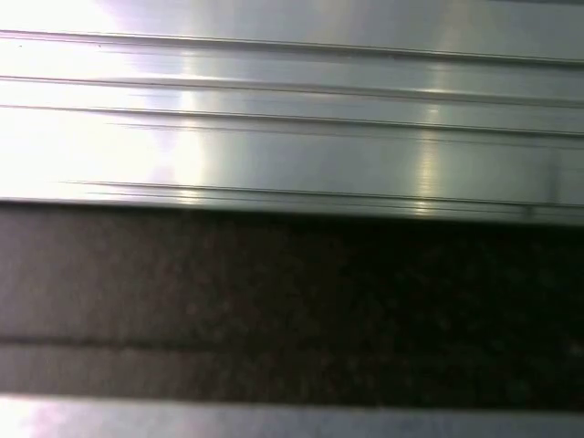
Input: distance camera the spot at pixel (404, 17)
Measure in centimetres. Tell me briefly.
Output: The spot at pixel (404, 17) sits 19.6 cm from the camera.
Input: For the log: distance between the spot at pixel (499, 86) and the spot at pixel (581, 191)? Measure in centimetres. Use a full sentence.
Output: The spot at pixel (499, 86) and the spot at pixel (581, 191) sit about 7.9 cm from each other.
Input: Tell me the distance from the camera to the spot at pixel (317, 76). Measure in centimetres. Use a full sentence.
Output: The distance between the lens and the spot at pixel (317, 76) is 19.7 cm.
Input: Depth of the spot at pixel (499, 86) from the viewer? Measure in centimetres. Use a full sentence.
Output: From the lens, the spot at pixel (499, 86) is about 19.8 cm away.
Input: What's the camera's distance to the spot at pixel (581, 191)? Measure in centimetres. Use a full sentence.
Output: From the lens, the spot at pixel (581, 191) is about 20.8 cm away.
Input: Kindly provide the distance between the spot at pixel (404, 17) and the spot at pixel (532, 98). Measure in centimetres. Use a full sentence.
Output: distance from the spot at pixel (404, 17) to the spot at pixel (532, 98) is roughly 8.4 cm
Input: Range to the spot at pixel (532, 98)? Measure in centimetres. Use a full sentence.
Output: In this image, the depth of the spot at pixel (532, 98) is roughly 19.8 cm.
